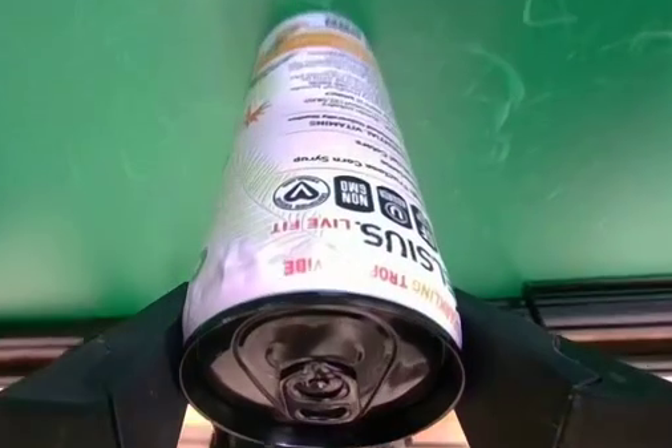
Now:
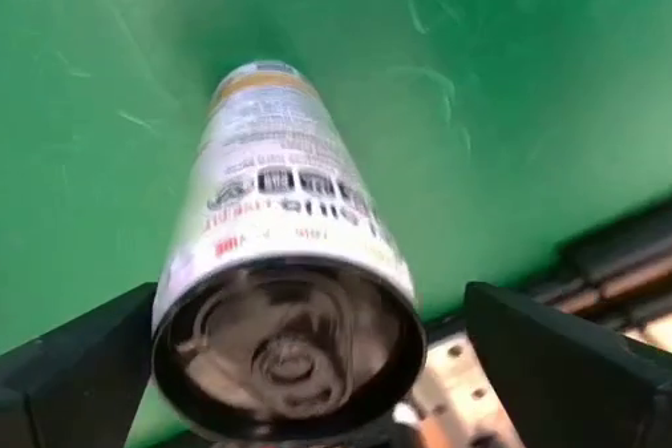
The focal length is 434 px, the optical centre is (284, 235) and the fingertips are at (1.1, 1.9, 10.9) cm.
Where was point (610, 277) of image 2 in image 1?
[557, 328]
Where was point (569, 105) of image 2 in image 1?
[613, 163]
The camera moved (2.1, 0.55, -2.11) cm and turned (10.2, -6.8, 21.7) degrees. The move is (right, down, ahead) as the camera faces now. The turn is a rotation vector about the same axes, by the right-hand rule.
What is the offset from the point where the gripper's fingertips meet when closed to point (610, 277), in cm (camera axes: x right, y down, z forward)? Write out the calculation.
Same point in image 1: (557, 328)
Lens distortion: small
With the camera's turn undone = (557, 328) rotated by (-10.2, 6.8, -21.7) degrees = (679, 288)
Shift in x = 679 - 610 = 69 px
Pixels from centre = 679 - 284 = 395 px
Depth = (focal length * move right - pixels from centre * move ahead) / shift = (434 * 2.1 - 395 * (-2.11)) / 69 = (911.4 - (-833.45)) / 69 = 1744.85 / 69 = 25.3 cm
Right of the camera: about 19.3 cm
Down from the camera: about 2.5 cm
Offset = (right, down, depth) - fingertips = (19.3, 2.5, 25.3) - (1.1, 1.9, 10.9) = (18.2, 0.6, 14.4) cm
Would the fingertips close on that exact spot? no
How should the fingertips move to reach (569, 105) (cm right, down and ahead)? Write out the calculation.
Same point in image 1: (613, 163)
Lens distortion: small
With the camera's turn undone = (613, 163) rotated by (-10.2, 6.8, -21.7) degrees = (645, 103)
Shift in x = 645 - 569 = 76 px
Pixels from centre = 645 - 284 = 361 px
Depth = (focal length * move right - pixels from centre * move ahead) / shift = (434 * 2.1 - 361 * (-2.11)) / 76 = (911.4 - (-761.71)) / 76 = 1673.11 / 76 = 22.0 cm
Right of the camera: about 14.7 cm
Down from the camera: about -6.7 cm
Offset = (right, down, depth) - fingertips = (14.7, -6.7, 22.0) - (1.1, 1.9, 10.9) = (13.6, -8.6, 11.1) cm
Would the fingertips close on that exact spot? no
